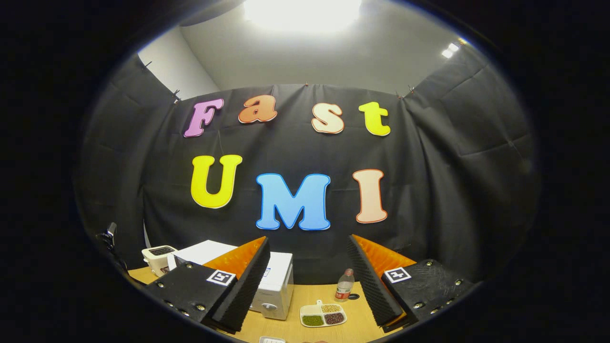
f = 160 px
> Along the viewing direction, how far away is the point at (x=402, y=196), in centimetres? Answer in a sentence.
From the lens, the point at (x=402, y=196) is about 68.9 centimetres away.
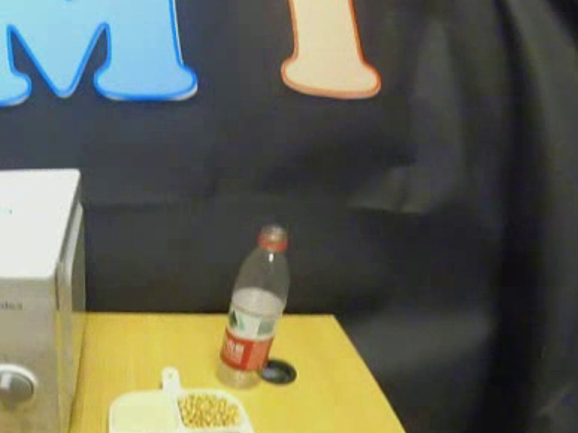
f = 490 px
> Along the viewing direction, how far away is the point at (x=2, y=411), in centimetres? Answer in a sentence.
From the lens, the point at (x=2, y=411) is about 31.1 centimetres away.
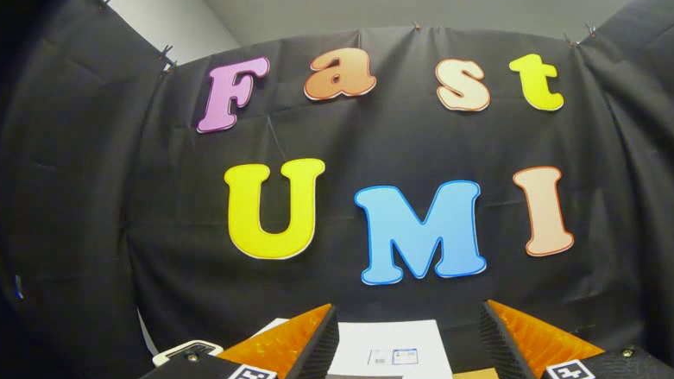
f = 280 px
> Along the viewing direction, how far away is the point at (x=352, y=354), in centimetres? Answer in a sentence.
From the lens, the point at (x=352, y=354) is about 43.6 centimetres away.
